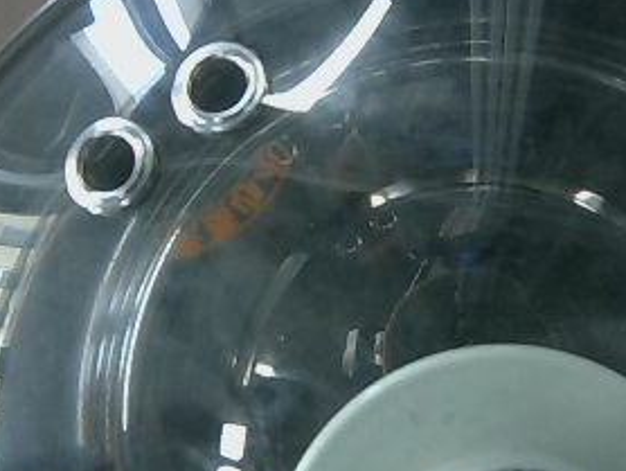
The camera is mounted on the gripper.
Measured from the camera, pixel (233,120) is 225 mm away.
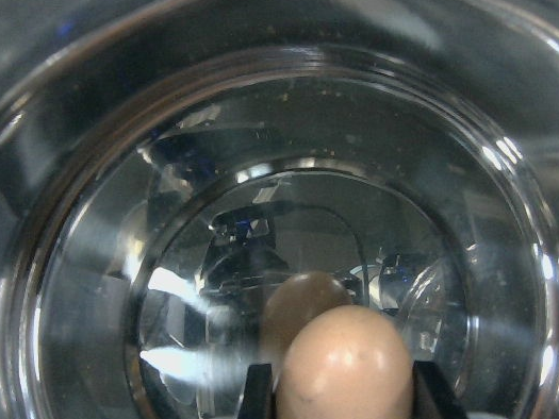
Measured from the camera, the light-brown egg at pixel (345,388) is 129 mm away.
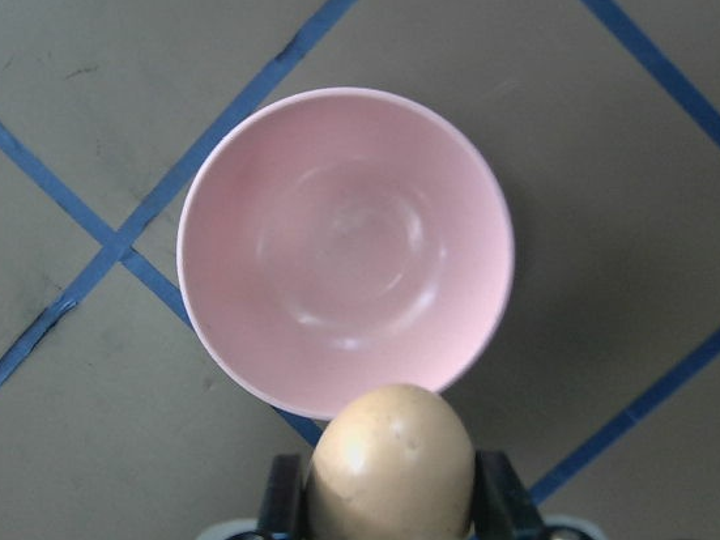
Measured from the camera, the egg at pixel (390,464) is 135 mm away.
